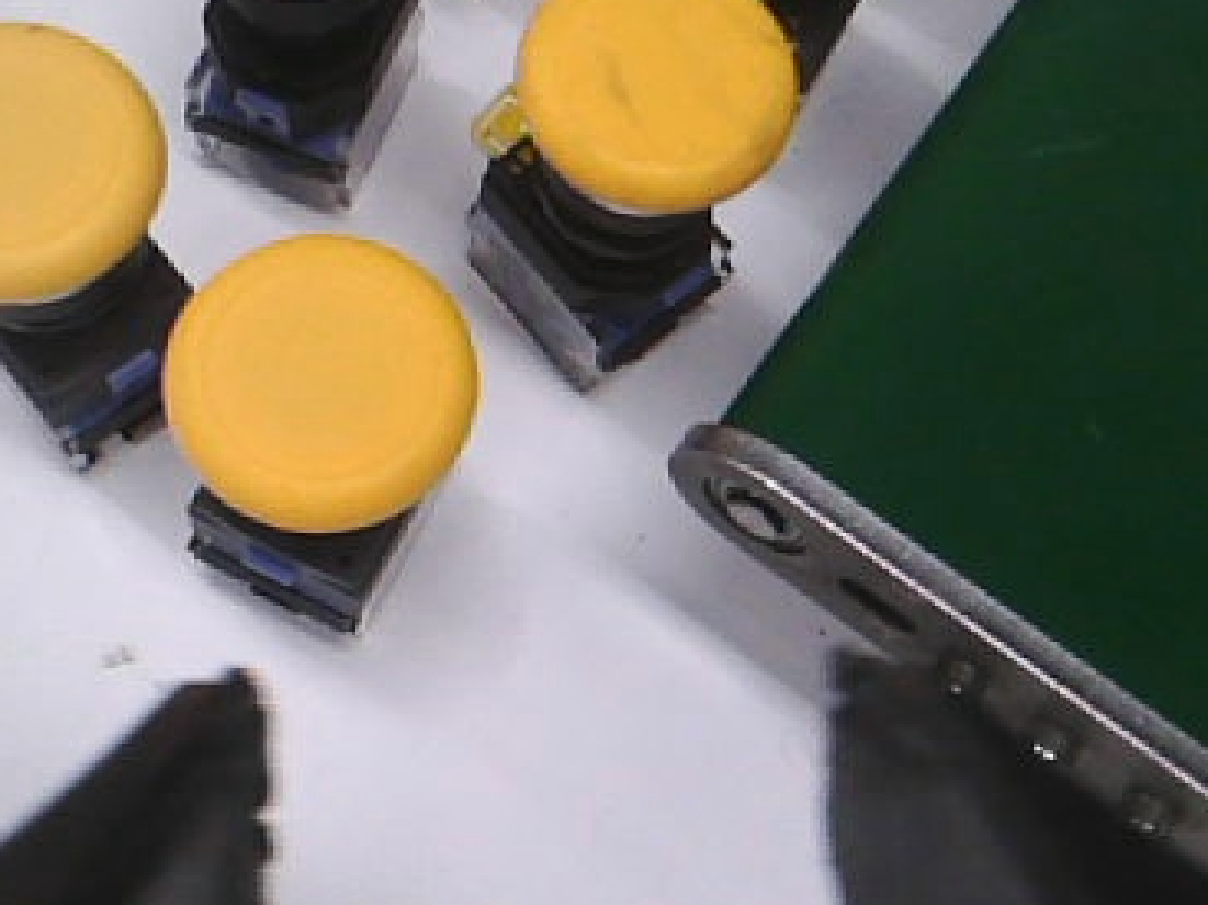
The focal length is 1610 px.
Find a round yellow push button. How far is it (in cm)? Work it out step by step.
Location: (4, 162)
Edge pixels: (6, 24), (6, 301)
Size in pixels = 301 − 24 = 277 px
True size ≈ 3.7 cm
Depth = focal length × true size ÷ size in pixels = 1610 × 3.7 ÷ 277 = 21.5 cm
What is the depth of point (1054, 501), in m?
0.21
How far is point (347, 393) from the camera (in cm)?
19.7
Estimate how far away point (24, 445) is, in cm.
26.7
